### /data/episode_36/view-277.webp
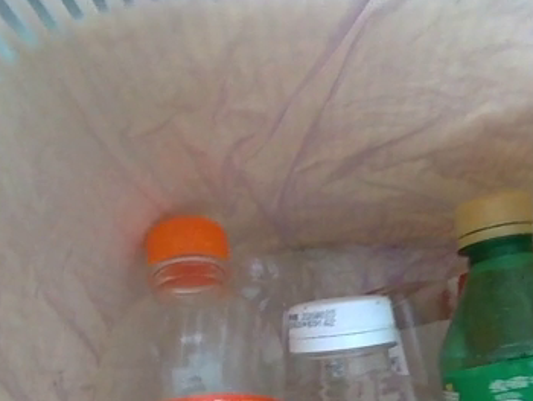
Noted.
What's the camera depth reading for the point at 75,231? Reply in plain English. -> Around 18.7cm.
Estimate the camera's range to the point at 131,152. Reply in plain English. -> I'd estimate 18.2cm.
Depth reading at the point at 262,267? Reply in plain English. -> Looks like 26.7cm.
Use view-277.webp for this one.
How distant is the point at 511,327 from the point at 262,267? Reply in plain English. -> Around 11.7cm.
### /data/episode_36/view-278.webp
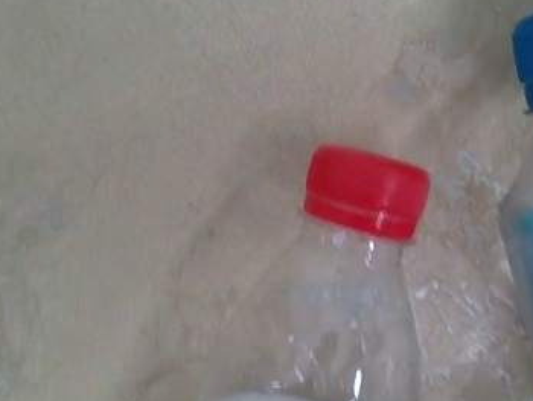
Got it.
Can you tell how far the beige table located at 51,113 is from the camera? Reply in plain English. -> Roughly 19.4cm from the viewpoint.
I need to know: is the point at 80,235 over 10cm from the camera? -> yes
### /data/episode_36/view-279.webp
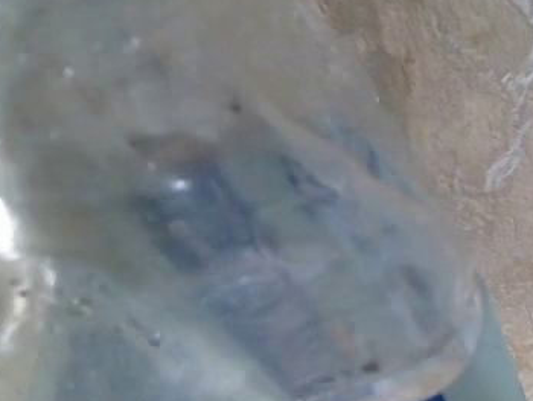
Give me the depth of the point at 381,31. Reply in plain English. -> That's 9.0cm.
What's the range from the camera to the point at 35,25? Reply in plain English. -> It's roughly 8.2cm from the lens.
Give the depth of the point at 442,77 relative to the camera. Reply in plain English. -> Roughly 9.5cm.
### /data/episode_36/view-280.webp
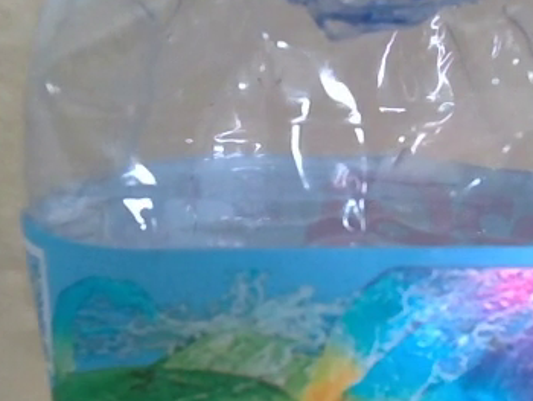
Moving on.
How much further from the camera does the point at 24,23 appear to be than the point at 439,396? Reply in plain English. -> The point at 24,23 is 34.2cm farther back.
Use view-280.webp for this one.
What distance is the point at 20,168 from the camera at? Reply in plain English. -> I'd say 36.1cm.
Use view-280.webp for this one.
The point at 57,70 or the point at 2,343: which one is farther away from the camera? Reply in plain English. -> The point at 57,70 is further away.
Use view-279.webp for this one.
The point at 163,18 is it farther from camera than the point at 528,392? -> no
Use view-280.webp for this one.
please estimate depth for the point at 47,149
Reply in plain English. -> Depth: 36.2cm.
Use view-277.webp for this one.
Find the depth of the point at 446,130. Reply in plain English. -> The depth is 19.7cm.
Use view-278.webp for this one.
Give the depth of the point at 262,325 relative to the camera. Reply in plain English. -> 19.8cm from the camera.
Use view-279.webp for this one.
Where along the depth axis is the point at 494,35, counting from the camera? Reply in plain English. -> Depth: 9.2cm.
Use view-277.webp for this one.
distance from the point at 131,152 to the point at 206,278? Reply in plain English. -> That's roughly 5.4cm.
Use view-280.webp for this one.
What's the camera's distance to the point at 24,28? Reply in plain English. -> About 39.4cm.
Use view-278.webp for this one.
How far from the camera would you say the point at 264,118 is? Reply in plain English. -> Its depth is about 18.2cm.
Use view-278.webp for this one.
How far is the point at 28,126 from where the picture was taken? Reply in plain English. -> It's 19.6cm away.
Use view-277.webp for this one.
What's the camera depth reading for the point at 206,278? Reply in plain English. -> 21.2cm.
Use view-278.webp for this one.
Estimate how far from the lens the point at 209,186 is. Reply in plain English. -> Around 19.0cm.
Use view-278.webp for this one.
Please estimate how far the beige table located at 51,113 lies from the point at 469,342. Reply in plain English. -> Roughly 15.1cm.
